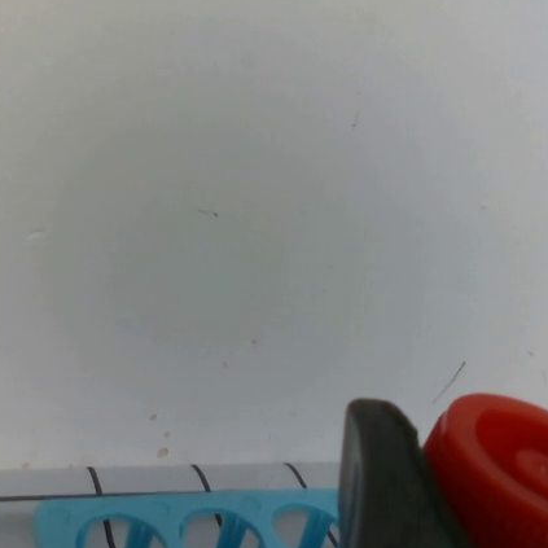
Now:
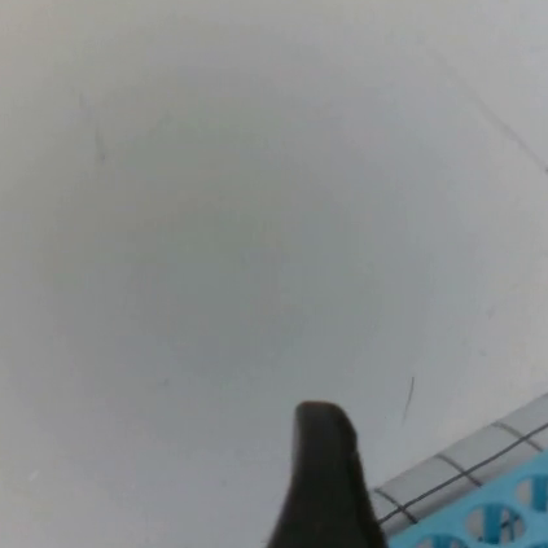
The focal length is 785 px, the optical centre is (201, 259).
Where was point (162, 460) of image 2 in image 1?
[157, 299]
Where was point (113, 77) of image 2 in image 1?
out of view
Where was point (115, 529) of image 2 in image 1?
[73, 350]
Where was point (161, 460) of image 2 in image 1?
[156, 298]
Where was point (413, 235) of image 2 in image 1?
[531, 189]
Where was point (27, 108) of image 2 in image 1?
out of view
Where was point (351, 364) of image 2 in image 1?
[399, 302]
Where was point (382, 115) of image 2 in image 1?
out of view
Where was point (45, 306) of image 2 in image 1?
[117, 41]
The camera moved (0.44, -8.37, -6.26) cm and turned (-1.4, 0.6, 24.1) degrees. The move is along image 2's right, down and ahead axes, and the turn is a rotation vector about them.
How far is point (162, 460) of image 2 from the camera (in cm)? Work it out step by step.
In image 1: (157, 299)
Lens distortion: small
Corrected for the turn = (157, 299) rotated by (1.4, -0.6, -24.1) degrees = (165, 297)
Parallax in y = 297 − 460 = -163 px
Pixels from centre = 297 − 259 = 38 px
Depth = (focal length × move down − pixels from centre × move ahead) / parallax = (785 × (-8.37) − 38 × (-6.26)) / (-163) = (-6570.45 − (-237.88)) / (-163) = -6332.57 / (-163) = 38.9 cm
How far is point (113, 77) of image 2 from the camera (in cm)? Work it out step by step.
In image 1: out of view, so can't triangulate
Depth ≈ 31.8 cm
